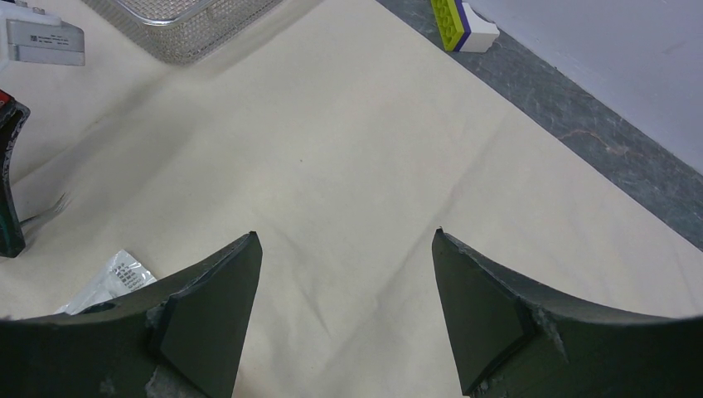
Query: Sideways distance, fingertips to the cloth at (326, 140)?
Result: Left: 2.2 centimetres
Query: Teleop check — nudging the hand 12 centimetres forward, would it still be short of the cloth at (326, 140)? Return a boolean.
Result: True
